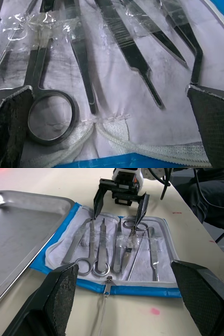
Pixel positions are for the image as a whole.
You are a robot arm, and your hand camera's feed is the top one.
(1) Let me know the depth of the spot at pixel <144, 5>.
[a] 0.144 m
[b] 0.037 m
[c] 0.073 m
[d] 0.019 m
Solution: [a]
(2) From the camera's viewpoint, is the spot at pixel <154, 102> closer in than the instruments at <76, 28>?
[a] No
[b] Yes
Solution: [b]
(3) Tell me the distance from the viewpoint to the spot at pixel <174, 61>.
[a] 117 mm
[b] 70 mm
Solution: [a]
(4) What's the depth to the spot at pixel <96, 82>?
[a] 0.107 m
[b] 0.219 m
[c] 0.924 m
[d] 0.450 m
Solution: [a]
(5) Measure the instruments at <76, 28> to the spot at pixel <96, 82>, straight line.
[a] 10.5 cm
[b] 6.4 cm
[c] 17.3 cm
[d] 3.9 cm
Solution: [d]
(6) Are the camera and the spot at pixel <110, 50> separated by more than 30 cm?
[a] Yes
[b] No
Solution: [b]
